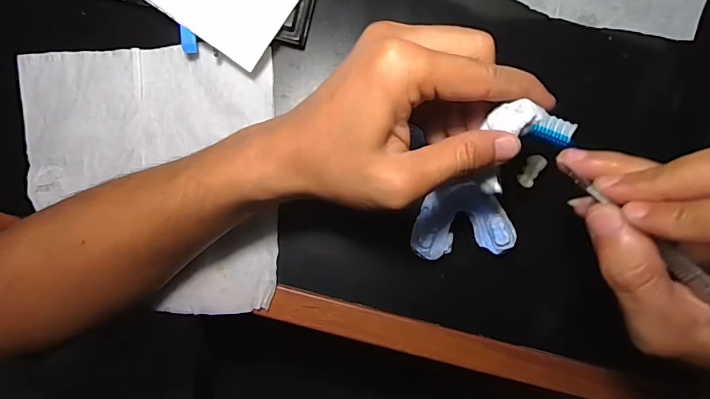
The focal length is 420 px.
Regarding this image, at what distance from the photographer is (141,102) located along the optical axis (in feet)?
0.96

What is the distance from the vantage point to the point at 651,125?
0.967 ft

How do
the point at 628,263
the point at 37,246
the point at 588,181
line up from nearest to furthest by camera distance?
the point at 628,263, the point at 588,181, the point at 37,246

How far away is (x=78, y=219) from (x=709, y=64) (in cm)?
42.5

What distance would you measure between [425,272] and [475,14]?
18.8cm

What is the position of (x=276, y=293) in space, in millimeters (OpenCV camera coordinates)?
(-54, 65, 291)

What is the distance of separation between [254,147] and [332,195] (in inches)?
1.84

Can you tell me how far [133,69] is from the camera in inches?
11.47

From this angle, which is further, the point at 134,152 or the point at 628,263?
the point at 134,152

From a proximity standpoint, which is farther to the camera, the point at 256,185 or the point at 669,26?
the point at 669,26

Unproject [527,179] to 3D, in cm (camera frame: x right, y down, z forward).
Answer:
(12.0, -1.4, 29.3)

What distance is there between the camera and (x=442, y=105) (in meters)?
0.23

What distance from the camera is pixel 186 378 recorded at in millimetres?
630

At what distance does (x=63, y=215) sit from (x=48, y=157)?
9.2cm

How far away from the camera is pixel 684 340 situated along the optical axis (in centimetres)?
17.0

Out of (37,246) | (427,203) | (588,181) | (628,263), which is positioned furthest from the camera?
(427,203)

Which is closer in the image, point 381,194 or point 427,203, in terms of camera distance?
point 381,194

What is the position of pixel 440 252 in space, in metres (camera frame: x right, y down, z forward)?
(0.059, 0.036, 0.286)

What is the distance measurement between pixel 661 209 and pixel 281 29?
9.23 inches

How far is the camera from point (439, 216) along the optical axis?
0.28 m

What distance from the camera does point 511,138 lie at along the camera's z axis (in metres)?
0.20

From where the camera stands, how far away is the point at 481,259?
28.8 centimetres

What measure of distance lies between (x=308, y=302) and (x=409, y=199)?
0.440 feet
